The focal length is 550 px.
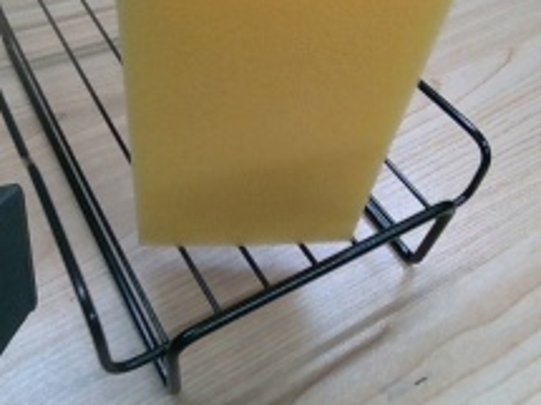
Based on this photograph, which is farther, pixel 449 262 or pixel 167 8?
pixel 449 262

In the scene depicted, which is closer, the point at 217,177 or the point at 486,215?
the point at 217,177

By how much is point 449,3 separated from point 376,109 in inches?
1.19

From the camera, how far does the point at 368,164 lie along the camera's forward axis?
150 mm

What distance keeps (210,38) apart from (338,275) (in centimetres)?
13.1

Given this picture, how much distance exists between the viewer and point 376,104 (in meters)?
0.13

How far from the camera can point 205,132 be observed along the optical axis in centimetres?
13.2

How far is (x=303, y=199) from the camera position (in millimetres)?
159

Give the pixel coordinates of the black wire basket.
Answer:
(86,184)

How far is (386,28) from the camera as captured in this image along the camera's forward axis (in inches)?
4.50

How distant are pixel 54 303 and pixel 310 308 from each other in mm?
94

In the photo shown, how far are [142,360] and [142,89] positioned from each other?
0.250 feet

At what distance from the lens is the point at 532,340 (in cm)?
21.4

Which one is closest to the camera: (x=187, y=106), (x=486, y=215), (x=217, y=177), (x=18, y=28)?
(x=187, y=106)

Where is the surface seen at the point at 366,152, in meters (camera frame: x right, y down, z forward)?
(0.025, -0.013, 0.146)

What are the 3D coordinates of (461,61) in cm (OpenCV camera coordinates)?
(10.8, -8.1, 31.3)

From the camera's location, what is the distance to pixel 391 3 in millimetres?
109

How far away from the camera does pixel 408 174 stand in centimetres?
25.5
